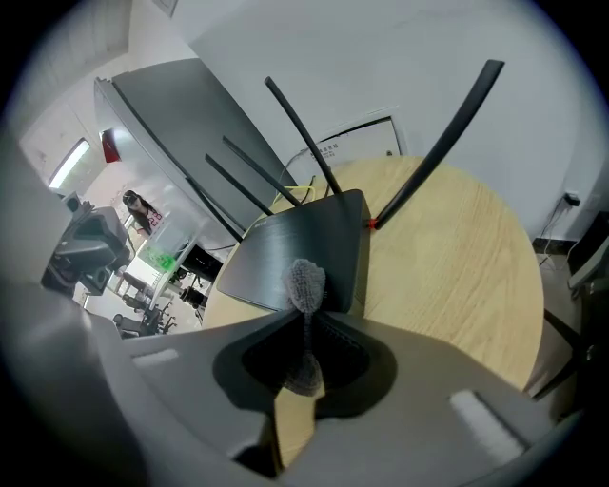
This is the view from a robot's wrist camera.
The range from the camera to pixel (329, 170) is 19.8 cm.
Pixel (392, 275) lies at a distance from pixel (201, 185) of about 54.8 cm.
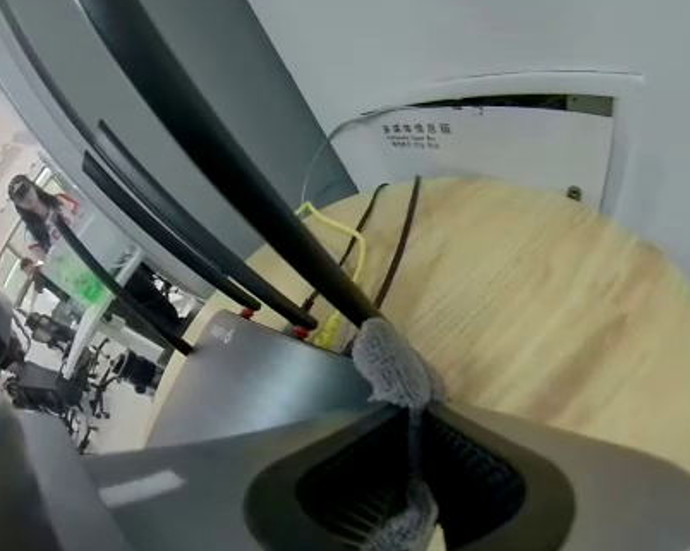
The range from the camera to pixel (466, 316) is 16.4 cm.
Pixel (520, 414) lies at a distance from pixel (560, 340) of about 5.1 cm.
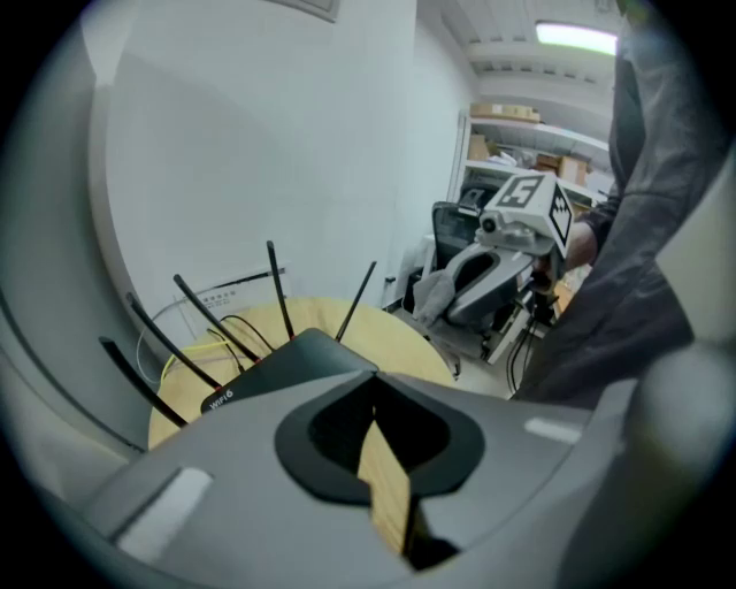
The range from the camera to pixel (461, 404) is 6.5 cm.
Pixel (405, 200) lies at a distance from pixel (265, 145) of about 85.3 cm.
